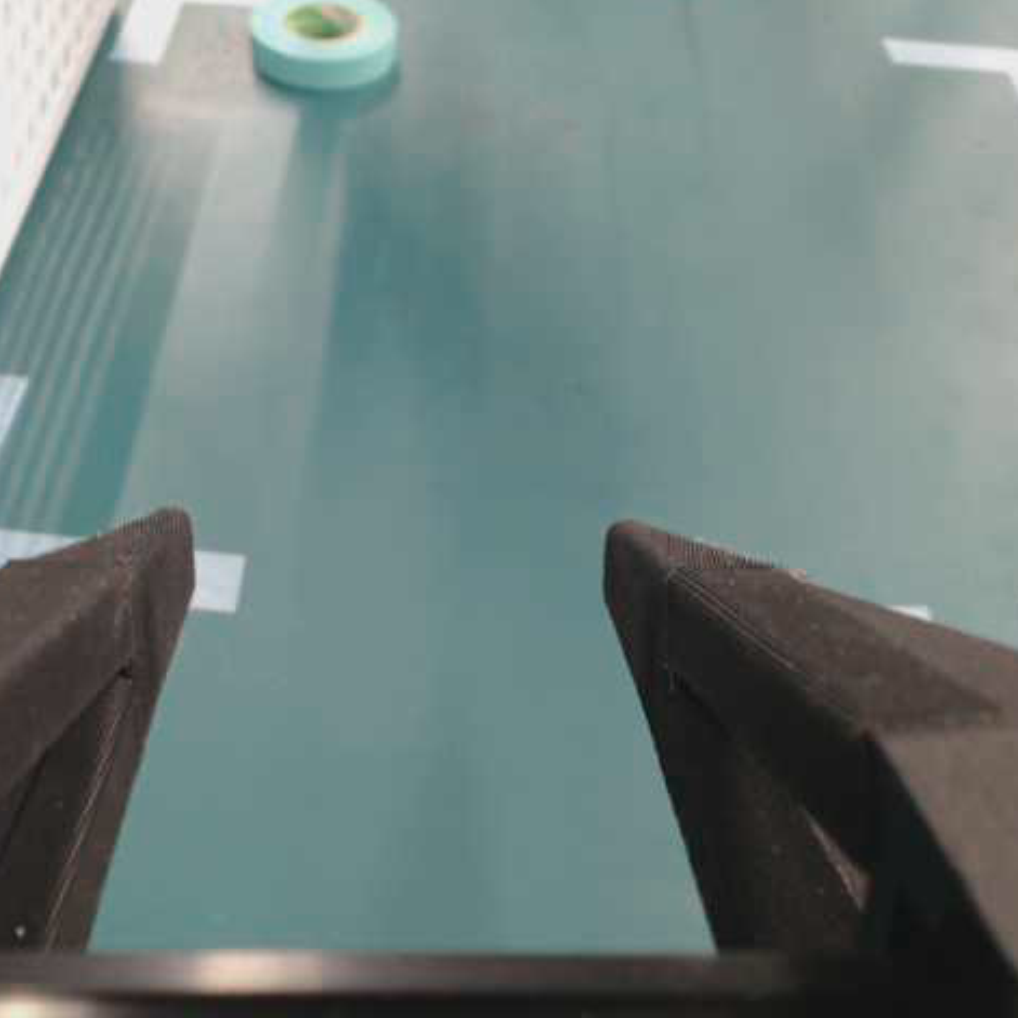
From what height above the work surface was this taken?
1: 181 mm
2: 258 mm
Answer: 2: 258 mm
